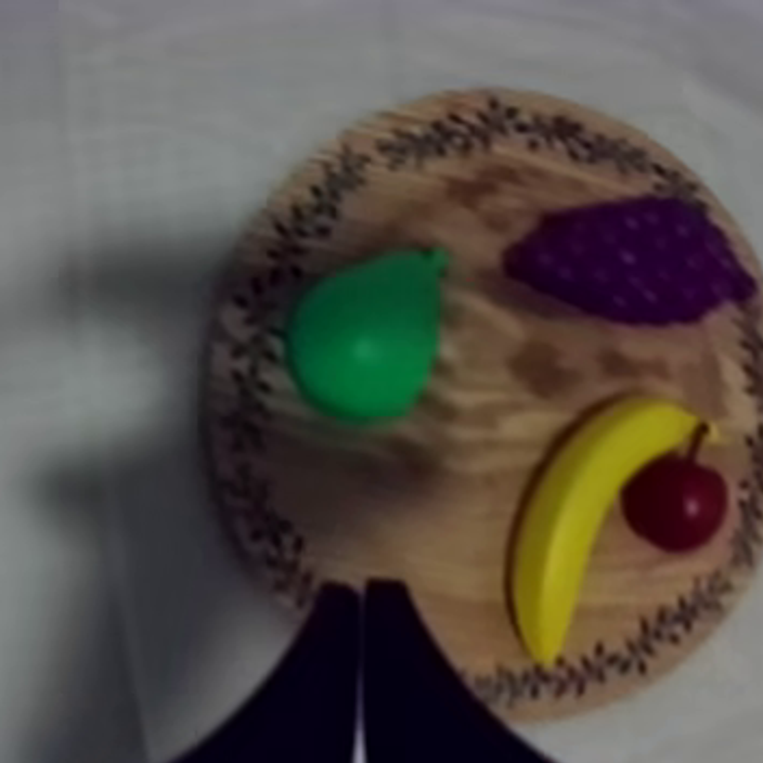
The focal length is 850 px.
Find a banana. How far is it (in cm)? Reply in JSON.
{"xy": [579, 516], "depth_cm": 36.5}
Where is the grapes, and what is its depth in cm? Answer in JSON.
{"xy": [629, 256], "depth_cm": 36.6}
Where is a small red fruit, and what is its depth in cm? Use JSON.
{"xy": [675, 501], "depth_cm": 37.4}
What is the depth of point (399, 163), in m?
0.39
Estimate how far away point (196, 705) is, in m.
0.36
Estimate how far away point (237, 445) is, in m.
0.36
